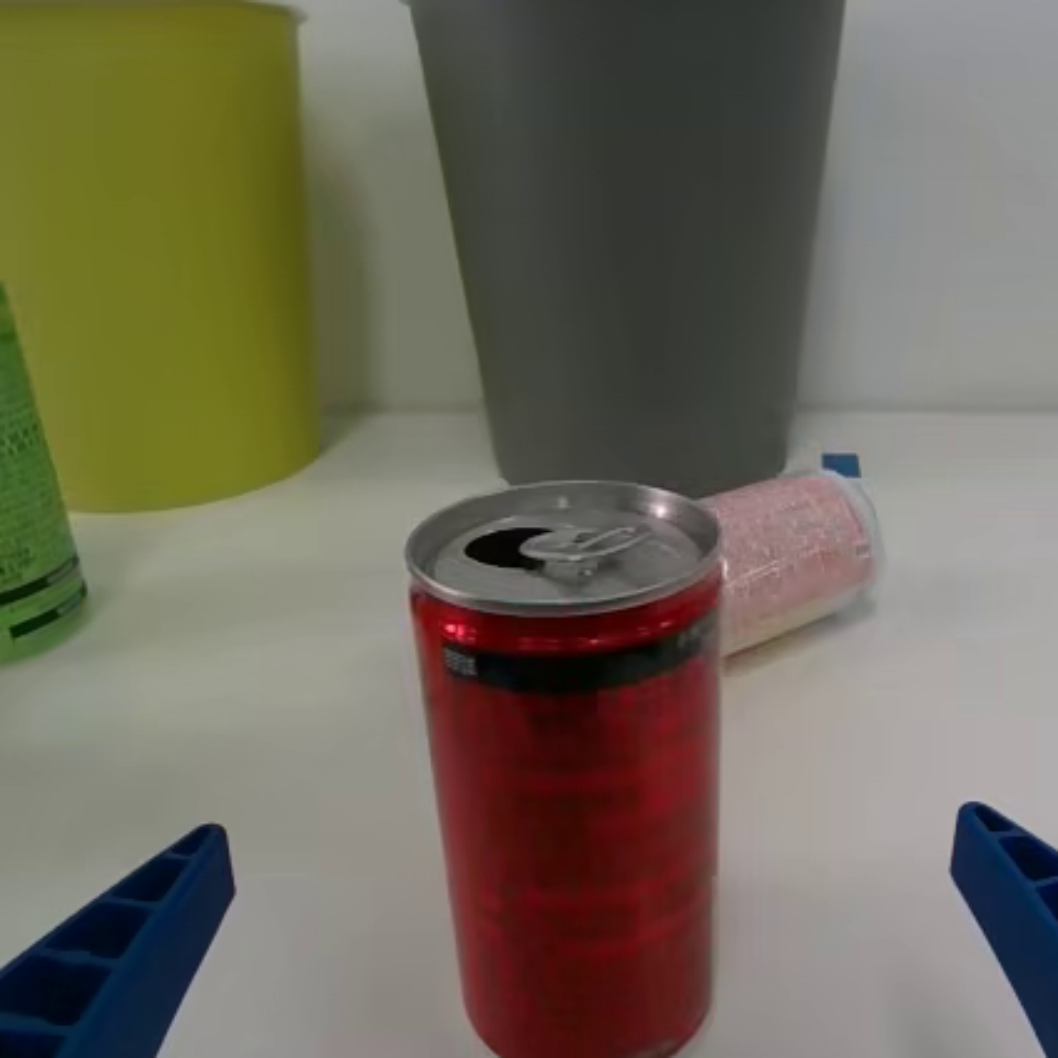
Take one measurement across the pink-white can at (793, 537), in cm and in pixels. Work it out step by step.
True span ≈ 5.2 cm
Endpoints: (786, 476), (804, 627)
Apparent span = √((804 - 786)² + (627 - 476)²) = 152 px
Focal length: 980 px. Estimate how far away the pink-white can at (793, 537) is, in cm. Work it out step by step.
Depth = focal length × true span / apparent span = 980 × 5.2 / 152 = 33.5 cm
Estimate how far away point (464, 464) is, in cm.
54.1
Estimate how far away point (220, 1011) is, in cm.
20.6
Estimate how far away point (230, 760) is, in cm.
29.0
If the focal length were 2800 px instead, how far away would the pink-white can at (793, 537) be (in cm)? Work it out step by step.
Depth = focal length × true span / apparent span = 2800 × 5.2 / 152 = 95.8 cm
